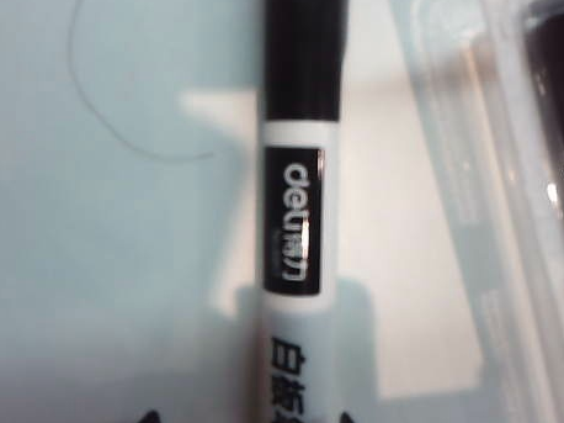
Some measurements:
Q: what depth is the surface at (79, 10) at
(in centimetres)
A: 10.4cm
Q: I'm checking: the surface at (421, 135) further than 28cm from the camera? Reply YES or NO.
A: NO
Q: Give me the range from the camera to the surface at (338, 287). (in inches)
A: 4.7in
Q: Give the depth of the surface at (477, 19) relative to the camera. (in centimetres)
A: 11.7cm
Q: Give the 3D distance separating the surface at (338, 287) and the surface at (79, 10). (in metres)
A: 0.074m
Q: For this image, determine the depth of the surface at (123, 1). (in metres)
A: 0.105m
